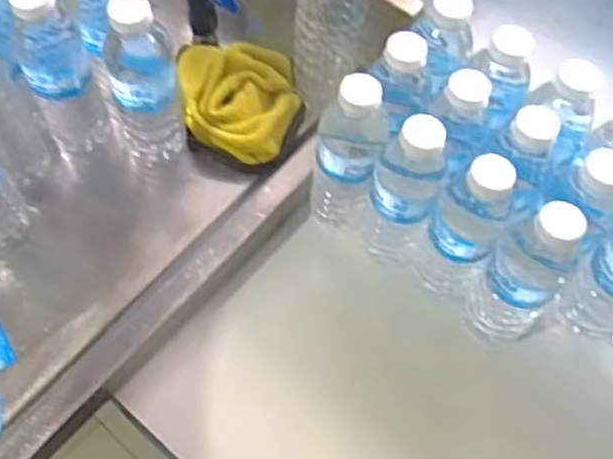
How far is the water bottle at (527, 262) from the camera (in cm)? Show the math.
Opposite edges: (570, 203), (486, 337)
True span ≈ 12.4 cm
Span in the image = √((570 - 486)² + (337 - 203)²) = 158 px
Focal length ≈ 710 px
Depth = focal length · true span / span in the image = 710 · 12.4 / 158 = 55.7 cm
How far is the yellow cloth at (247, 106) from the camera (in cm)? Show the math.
Opposite edges: (242, 42), (243, 169)
True span ≈ 12.1 cm
Span in the image = √((243 - 242)² + (169 - 42)²) = 127 px
Depth = focal length · true span / span in the image = 710 · 12.1 / 127 = 67.6 cm
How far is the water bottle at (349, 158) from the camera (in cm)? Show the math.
Opposite edges: (372, 75), (318, 220)
True span ≈ 13.4 cm
Span in the image = √((372 - 318)² + (220 - 75)²) = 155 px
Depth = focal length · true span / span in the image = 710 · 13.4 / 155 = 61.4 cm
